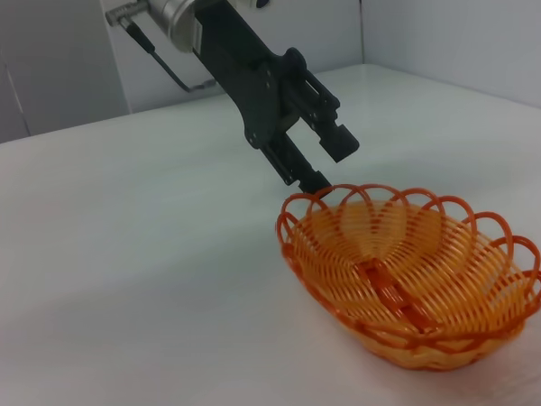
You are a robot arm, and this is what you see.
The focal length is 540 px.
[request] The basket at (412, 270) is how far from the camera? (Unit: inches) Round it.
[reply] approx. 13 in
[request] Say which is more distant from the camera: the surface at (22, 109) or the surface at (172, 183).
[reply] the surface at (22, 109)
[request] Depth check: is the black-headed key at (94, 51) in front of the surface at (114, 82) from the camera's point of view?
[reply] This image doesn't seem to have a black-headed key in it.
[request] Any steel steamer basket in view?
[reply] nope
